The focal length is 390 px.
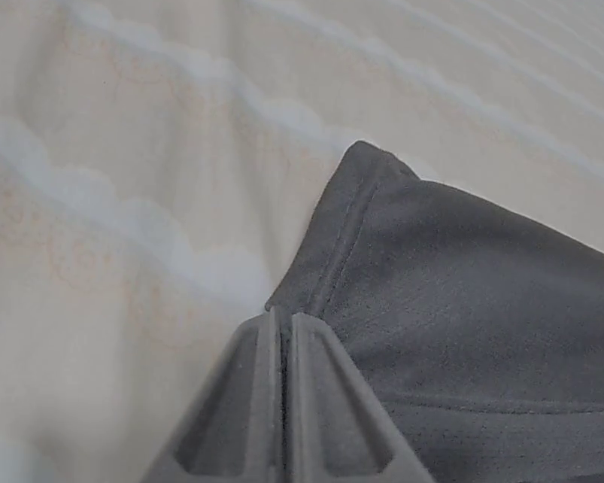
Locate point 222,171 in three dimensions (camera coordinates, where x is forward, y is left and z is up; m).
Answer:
(0.134, 0.028, 0.024)

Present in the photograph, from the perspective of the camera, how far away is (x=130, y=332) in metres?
0.10

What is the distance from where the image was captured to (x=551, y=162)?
0.21 meters

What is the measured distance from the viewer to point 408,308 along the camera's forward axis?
5.29 inches

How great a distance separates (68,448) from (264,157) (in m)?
0.11

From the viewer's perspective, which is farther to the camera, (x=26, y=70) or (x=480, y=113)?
(x=480, y=113)

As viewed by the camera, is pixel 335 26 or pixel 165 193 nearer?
pixel 165 193

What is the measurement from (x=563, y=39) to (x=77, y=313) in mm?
444

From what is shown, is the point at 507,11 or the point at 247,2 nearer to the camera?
the point at 247,2

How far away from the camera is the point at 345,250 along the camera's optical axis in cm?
13.0

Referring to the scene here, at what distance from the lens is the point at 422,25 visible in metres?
0.23

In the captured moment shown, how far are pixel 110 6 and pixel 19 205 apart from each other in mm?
109

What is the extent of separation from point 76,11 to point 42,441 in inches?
6.64

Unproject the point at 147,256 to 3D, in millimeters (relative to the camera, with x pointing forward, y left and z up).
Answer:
(114, 46, -6)

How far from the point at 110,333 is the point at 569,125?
0.946 feet

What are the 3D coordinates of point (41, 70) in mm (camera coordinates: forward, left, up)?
(124, 103, 61)

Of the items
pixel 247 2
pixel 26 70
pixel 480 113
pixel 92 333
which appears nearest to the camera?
pixel 92 333

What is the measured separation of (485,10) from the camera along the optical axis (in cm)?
28.1

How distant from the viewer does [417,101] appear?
188 millimetres

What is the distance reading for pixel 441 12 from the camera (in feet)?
0.82

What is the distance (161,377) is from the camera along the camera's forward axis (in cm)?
10.3

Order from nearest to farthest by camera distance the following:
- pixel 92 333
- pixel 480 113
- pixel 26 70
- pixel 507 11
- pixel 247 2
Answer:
pixel 92 333 < pixel 26 70 < pixel 247 2 < pixel 480 113 < pixel 507 11

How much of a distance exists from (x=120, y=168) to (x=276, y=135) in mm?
61
